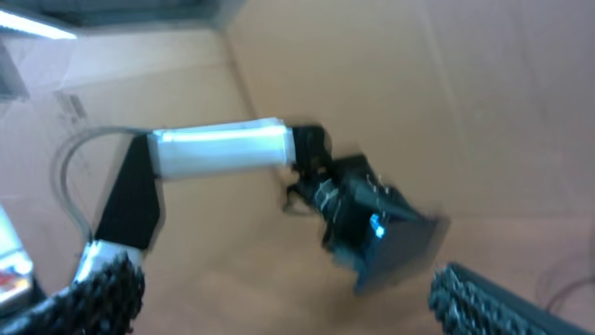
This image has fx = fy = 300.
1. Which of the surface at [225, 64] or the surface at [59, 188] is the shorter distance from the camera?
The surface at [59, 188]
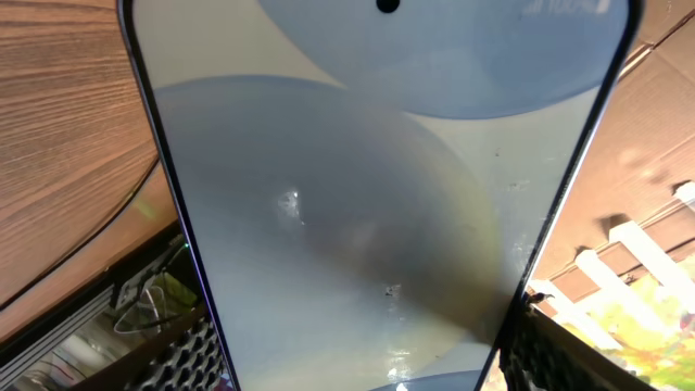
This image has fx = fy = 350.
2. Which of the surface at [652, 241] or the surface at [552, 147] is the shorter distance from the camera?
The surface at [552, 147]
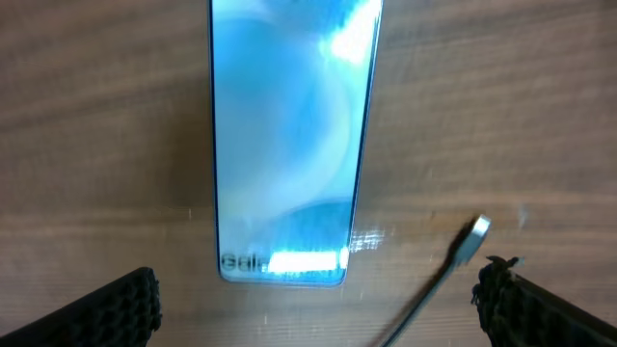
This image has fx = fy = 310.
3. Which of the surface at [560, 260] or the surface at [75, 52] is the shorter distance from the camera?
The surface at [75, 52]
